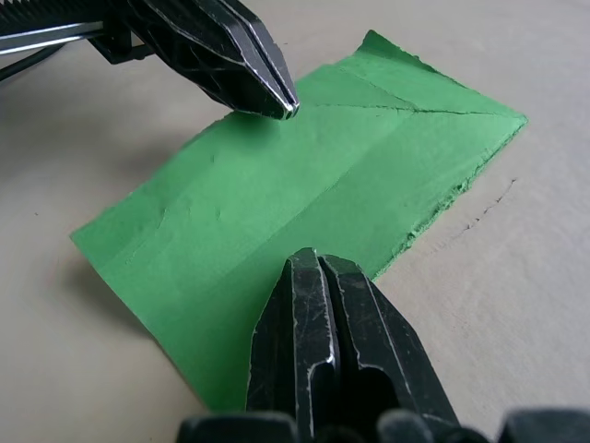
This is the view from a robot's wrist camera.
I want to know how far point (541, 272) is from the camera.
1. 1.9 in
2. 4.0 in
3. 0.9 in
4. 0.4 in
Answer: 2
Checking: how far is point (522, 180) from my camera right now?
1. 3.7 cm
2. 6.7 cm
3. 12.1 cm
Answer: 3
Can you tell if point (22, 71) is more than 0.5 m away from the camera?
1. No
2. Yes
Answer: 1
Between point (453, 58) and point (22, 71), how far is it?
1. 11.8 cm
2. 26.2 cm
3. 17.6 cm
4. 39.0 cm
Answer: 2
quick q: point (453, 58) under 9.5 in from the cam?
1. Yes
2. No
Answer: 1
